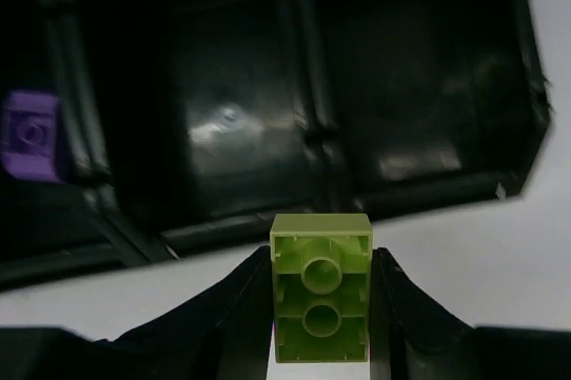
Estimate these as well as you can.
**Suppose both were swapped for identical balls at the same spots. Which ball would appear larger, the lime green brick at pixel (321,288) or the purple brick at pixel (30,136)?**
the lime green brick

**Scanning the image left to right, which of the purple brick at pixel (30,136) or the lime green brick at pixel (321,288) would the arm reach last?**
the lime green brick

**If a tag for the gripper must sit beside it facing away from the purple brick at pixel (30,136), should it go on the gripper's left or right side?**
right

